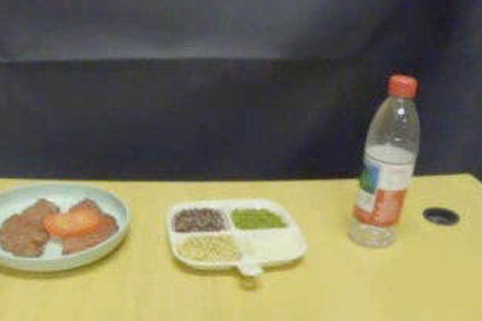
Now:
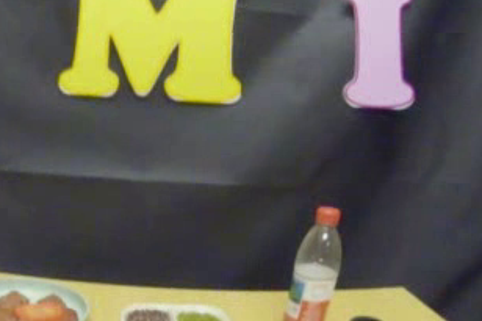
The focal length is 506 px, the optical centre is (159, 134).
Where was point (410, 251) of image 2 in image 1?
[471, 132]
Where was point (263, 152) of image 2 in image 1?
[309, 21]
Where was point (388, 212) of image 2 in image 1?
[448, 87]
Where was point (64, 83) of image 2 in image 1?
out of view
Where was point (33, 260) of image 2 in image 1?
[62, 160]
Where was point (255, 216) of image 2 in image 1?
[308, 92]
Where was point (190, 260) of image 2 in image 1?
[236, 149]
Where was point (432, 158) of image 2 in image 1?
out of view
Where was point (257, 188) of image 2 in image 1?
[305, 66]
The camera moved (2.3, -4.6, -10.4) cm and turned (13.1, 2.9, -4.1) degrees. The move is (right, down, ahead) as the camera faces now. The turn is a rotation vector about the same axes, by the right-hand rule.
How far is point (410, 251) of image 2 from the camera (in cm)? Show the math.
In image 1: (471, 132)
Lens distortion: too large to triangulate
Depth: about 101.3 cm
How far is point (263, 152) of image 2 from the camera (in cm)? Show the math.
In image 1: (309, 21)
Lens distortion: too large to triangulate
Depth: about 98.2 cm
